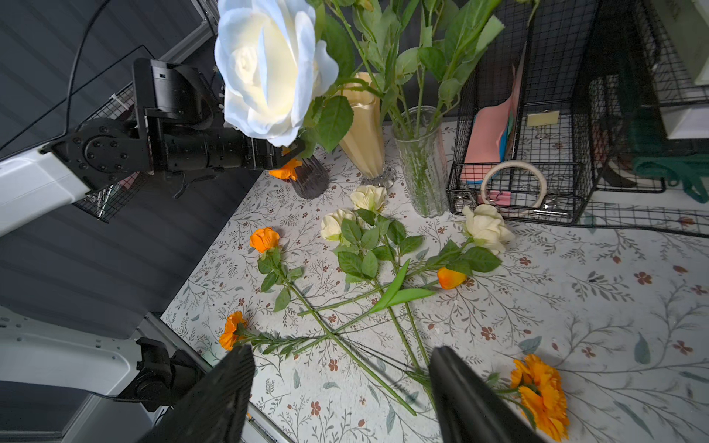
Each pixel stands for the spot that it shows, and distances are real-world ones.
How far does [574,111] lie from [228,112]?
2.183 ft

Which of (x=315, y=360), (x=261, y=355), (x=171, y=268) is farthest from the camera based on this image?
(x=171, y=268)

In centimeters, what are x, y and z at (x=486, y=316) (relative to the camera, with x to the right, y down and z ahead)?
(21.9, 14.3, 38.1)

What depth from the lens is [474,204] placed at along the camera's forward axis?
1.510 feet

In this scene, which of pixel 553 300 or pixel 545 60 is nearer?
pixel 553 300

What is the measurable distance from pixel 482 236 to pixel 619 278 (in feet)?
0.572

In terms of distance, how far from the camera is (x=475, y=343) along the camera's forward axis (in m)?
0.368

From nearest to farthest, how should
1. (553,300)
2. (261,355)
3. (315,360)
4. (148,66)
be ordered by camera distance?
(148,66), (553,300), (315,360), (261,355)

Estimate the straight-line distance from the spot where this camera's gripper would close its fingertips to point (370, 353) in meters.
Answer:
0.352

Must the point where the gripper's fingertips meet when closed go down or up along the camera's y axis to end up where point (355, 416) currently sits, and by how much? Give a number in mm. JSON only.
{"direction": "down", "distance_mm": 232}

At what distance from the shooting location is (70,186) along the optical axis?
262mm

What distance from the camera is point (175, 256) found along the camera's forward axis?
29.49 inches

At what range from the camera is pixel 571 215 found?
404 mm

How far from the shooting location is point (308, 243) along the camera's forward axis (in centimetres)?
60.7

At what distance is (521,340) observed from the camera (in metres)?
0.348

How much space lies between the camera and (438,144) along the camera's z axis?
0.394 metres

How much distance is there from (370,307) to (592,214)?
389 mm

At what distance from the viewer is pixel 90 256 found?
0.594 m

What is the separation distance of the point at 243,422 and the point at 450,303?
0.390 metres

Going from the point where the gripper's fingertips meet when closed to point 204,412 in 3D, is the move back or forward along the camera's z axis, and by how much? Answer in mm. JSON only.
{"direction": "back", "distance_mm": 26}

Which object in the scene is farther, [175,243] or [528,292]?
[175,243]

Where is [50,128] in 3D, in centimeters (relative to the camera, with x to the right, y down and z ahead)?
(-60.5, -16.9, 51.0)

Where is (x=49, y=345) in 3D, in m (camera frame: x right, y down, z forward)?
(-0.376, 0.155, 0.317)

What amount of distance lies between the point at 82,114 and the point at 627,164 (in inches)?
40.68

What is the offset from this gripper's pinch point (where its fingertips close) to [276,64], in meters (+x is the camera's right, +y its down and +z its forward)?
(-0.036, -0.126, 0.037)

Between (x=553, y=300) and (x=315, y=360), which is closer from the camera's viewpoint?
(x=553, y=300)

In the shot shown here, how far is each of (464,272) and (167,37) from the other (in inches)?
34.65
